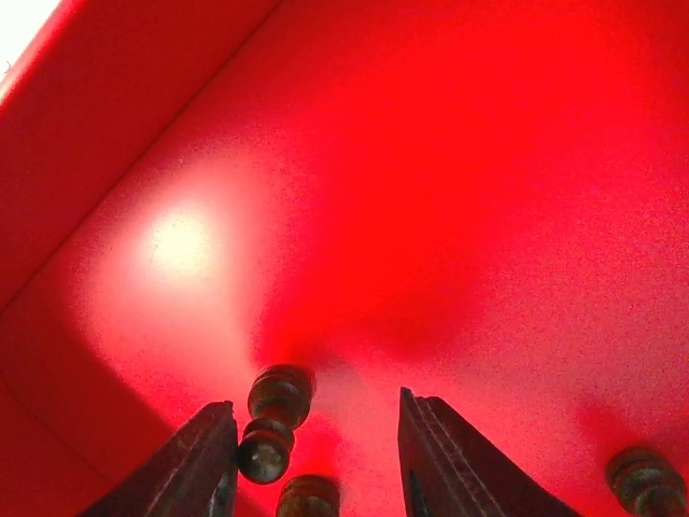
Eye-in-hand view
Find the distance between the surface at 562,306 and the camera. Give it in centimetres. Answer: Roughly 10.5 cm.
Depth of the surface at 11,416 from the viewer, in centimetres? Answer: Roughly 11.5 cm.
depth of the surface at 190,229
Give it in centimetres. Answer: Roughly 10.3 cm.
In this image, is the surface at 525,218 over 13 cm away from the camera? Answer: Nope.
